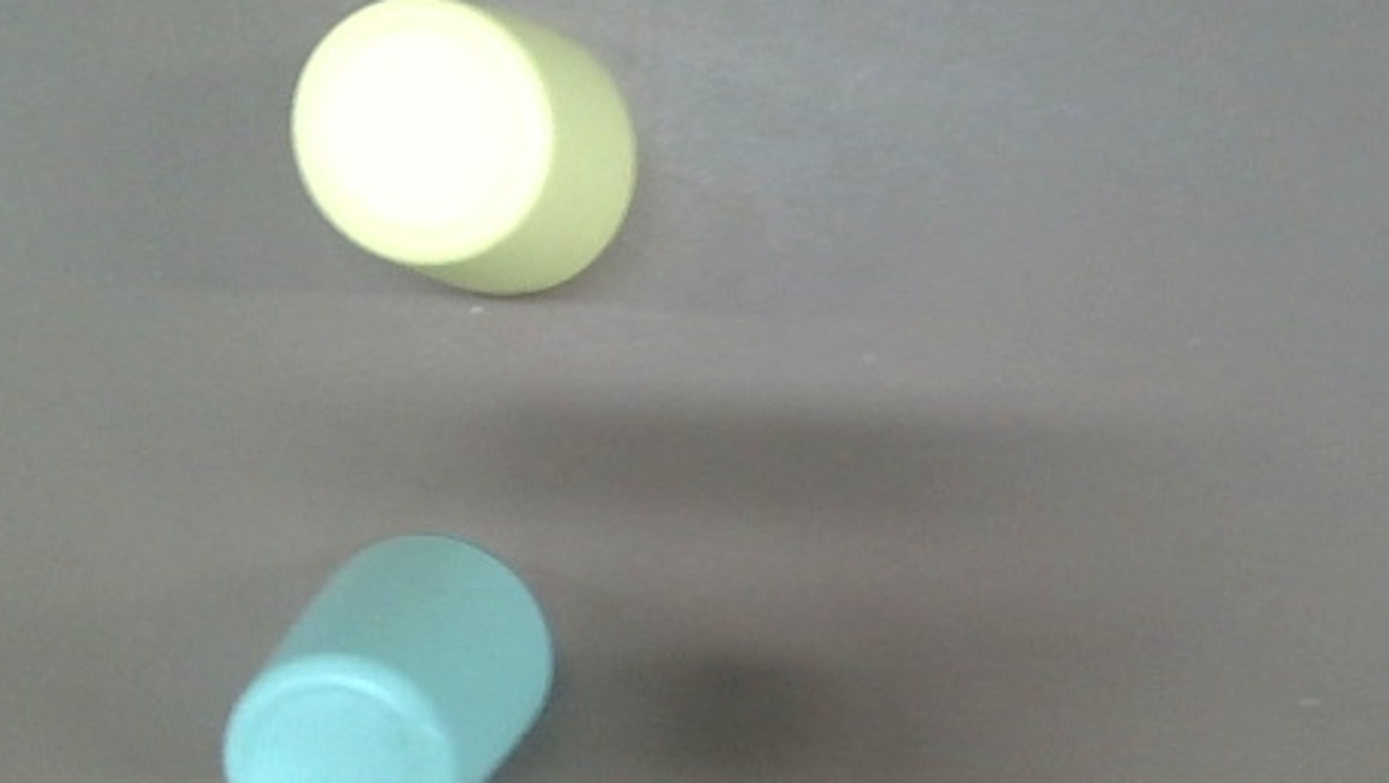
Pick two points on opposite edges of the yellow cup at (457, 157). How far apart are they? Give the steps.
Physical span ≈ 5.8 cm
Endpoints: (417, 268), (509, 16)
Span in pixels = √((509 − 417)² + (268 − 16)²) = 268 px
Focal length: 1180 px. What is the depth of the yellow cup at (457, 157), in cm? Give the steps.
Depth = focal length × physical span ÷ span in pixels = 1180 × 5.8 ÷ 268 = 25.5 cm
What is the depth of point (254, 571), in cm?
35.6
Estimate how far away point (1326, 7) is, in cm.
32.1
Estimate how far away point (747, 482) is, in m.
0.349
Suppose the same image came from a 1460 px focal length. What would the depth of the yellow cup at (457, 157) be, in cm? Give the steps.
Depth = focal length × physical span ÷ span in pixels = 1460 × 5.8 ÷ 268 = 31.6 cm
